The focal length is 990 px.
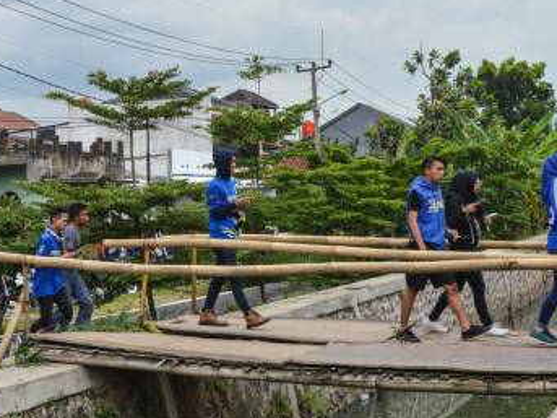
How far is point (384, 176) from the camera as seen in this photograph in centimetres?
2081

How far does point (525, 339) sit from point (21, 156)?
69.8ft

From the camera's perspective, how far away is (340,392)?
12953 millimetres

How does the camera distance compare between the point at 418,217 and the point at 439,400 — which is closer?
the point at 418,217

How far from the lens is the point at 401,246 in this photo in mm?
10311

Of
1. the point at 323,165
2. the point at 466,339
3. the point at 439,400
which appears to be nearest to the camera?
the point at 466,339

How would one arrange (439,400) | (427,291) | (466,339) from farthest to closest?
1. (427,291)
2. (439,400)
3. (466,339)

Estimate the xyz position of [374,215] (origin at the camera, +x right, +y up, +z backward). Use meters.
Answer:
(1.95, -0.14, -20.46)

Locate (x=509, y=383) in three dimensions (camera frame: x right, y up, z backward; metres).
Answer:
(1.61, -1.22, -7.04)

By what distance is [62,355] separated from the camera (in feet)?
27.9

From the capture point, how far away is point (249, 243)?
350 inches

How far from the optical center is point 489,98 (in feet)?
142

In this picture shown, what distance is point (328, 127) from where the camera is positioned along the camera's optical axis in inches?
2030

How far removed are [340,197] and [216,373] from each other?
1271cm

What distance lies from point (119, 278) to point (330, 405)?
6.17 metres

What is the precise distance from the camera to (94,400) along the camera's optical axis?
841 centimetres

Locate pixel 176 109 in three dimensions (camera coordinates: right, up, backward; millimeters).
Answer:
(-2216, 2145, -21464)

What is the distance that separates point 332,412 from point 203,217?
22.7ft

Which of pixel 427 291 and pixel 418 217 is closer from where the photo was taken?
pixel 418 217

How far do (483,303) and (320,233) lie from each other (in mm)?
10893

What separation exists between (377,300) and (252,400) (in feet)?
15.4

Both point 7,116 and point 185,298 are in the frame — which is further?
point 7,116

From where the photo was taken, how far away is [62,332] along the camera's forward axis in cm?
920
